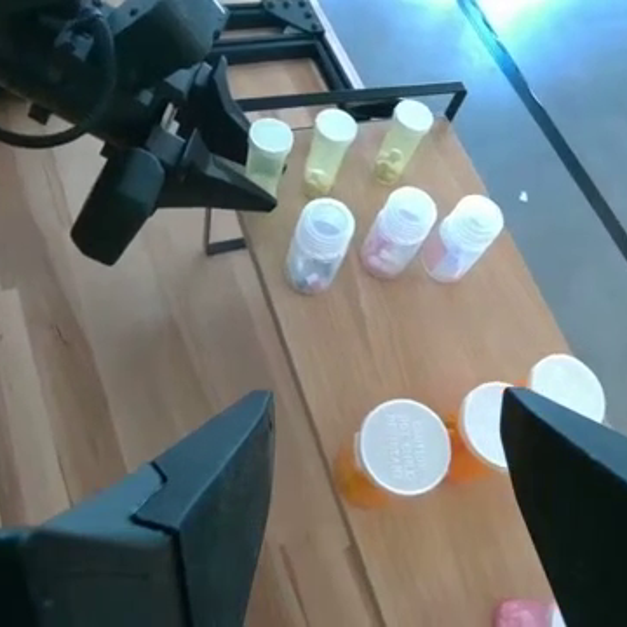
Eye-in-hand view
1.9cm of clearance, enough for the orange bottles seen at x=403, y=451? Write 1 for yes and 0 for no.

0

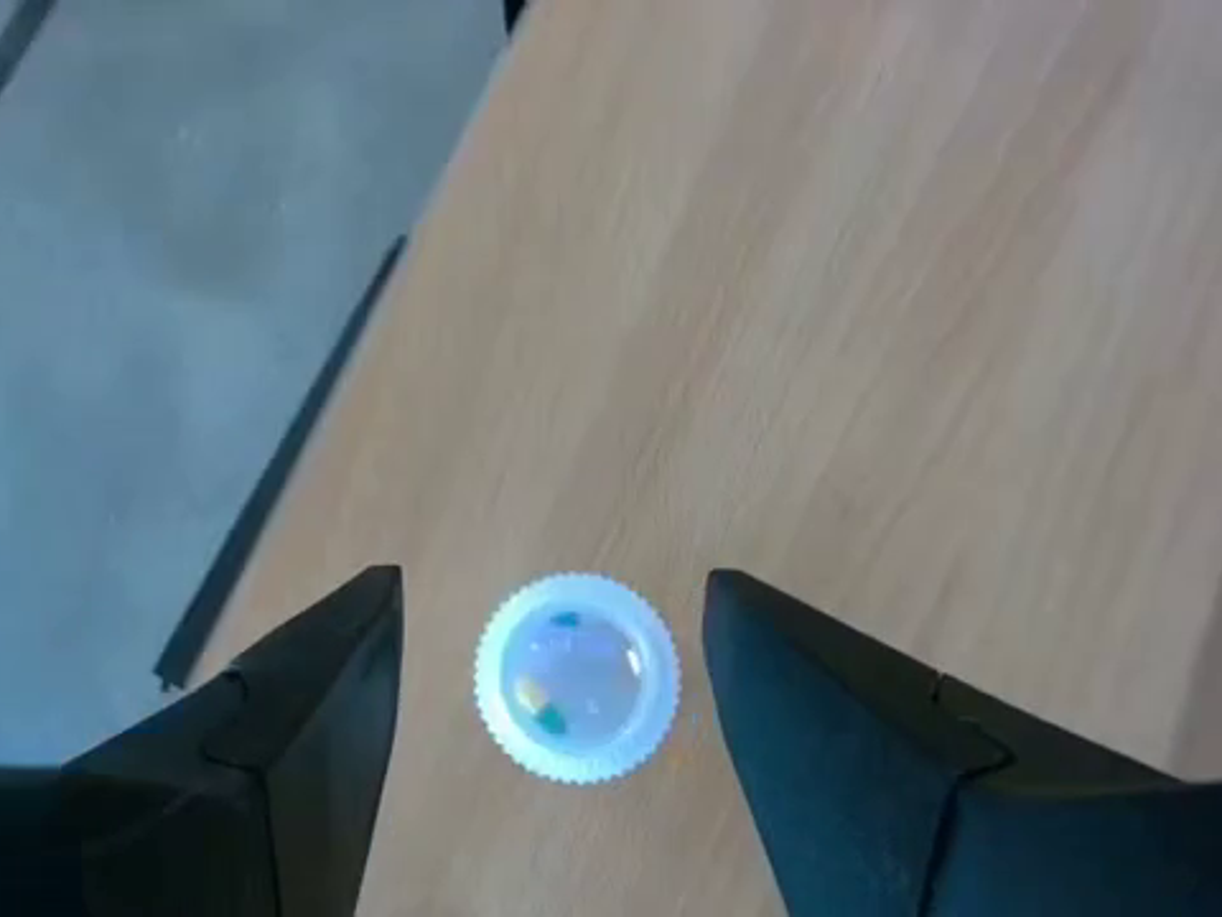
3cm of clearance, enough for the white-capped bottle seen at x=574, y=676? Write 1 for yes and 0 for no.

0

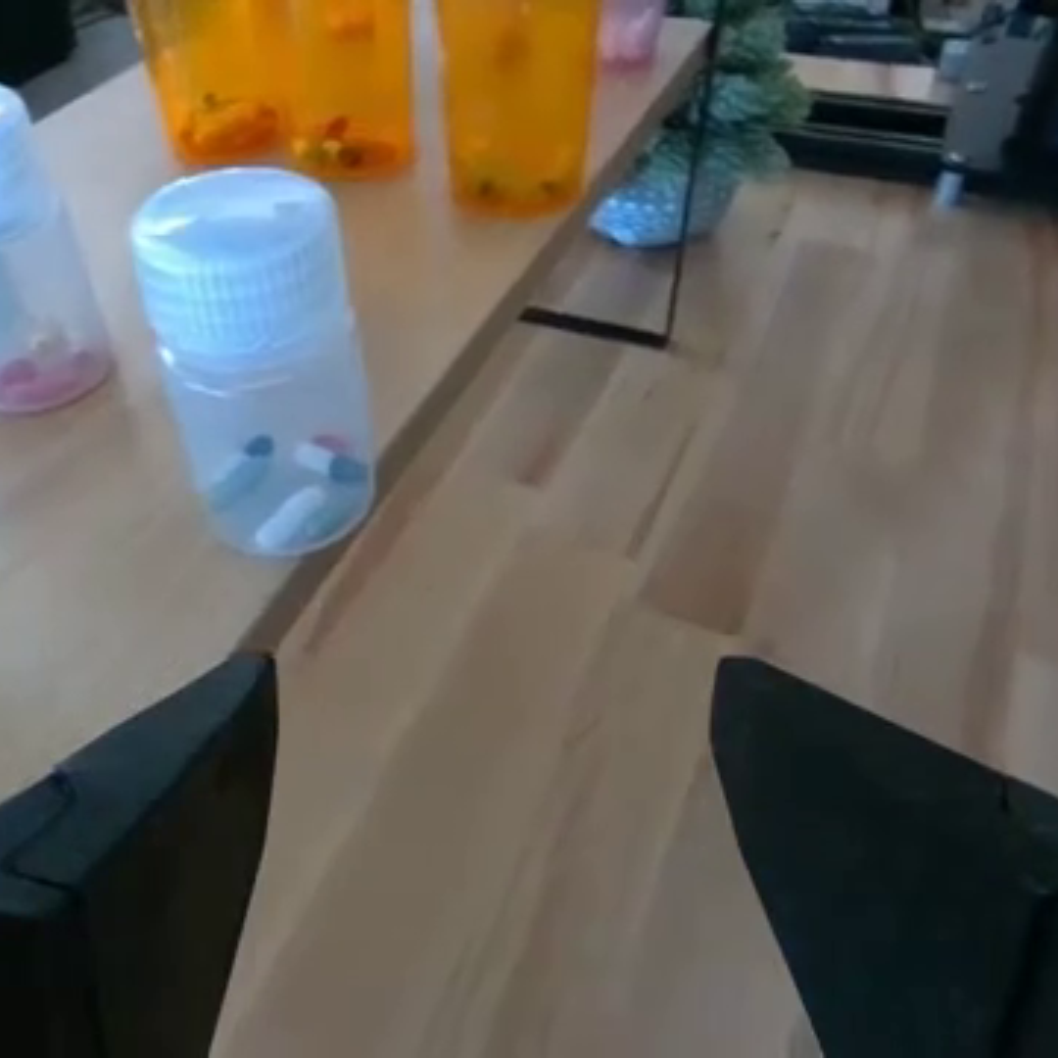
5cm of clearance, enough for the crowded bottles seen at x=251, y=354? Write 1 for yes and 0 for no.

1

